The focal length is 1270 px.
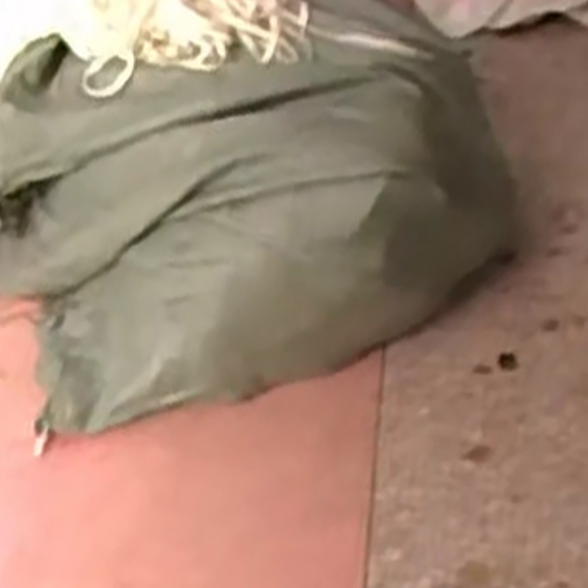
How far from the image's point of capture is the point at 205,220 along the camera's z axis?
1.279 meters

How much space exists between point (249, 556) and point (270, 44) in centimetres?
56.4

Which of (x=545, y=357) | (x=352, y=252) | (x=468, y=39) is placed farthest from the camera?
(x=468, y=39)

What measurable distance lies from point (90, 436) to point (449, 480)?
0.388 m

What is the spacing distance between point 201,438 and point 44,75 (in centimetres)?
41.8

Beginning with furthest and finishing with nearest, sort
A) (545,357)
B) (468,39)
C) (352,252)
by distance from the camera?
(468,39) → (545,357) → (352,252)

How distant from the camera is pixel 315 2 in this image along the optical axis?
1.441 m

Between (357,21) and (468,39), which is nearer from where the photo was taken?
(357,21)

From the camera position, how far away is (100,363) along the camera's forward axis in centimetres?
136.5

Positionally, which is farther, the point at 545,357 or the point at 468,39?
the point at 468,39

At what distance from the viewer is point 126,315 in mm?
1353

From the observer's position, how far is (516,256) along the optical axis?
1.484 m

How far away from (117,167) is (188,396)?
254mm

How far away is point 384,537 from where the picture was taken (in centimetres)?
120.6

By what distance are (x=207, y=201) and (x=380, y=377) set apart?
0.268 m

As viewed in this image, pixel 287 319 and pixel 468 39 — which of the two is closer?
pixel 287 319

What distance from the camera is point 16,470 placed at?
4.410ft

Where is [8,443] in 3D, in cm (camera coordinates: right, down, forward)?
(-30.3, 16.1, 137.2)

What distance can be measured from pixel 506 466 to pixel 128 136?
0.536 meters

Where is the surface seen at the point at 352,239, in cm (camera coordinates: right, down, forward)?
(5.8, -5.3, 125.5)

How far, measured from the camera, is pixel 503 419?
1.334 m

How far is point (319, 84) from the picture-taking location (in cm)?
132.8

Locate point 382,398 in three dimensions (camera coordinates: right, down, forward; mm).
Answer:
(95, 111, 1353)
